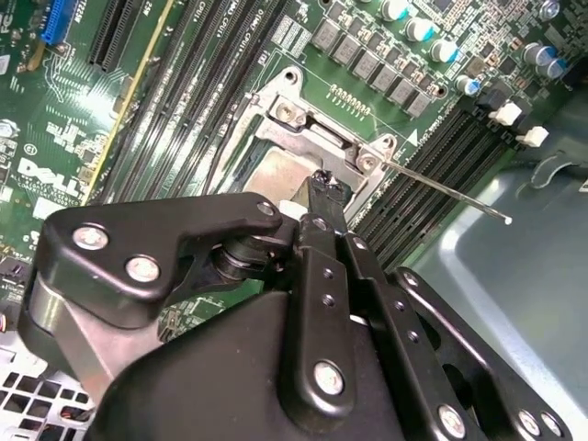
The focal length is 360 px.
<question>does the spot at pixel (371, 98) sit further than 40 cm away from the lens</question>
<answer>No</answer>
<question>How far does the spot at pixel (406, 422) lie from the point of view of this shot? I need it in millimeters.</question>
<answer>Roughly 68 mm from the viewpoint.</answer>
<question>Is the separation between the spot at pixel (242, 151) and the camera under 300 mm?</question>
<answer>Yes</answer>
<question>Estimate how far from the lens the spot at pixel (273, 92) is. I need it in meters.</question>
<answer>That's 0.157 m.</answer>
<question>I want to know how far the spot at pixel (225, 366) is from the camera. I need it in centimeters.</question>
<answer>Depth: 6.3 cm.</answer>
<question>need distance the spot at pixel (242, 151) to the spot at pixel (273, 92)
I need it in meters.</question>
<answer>Roughly 0.030 m in a straight line.</answer>
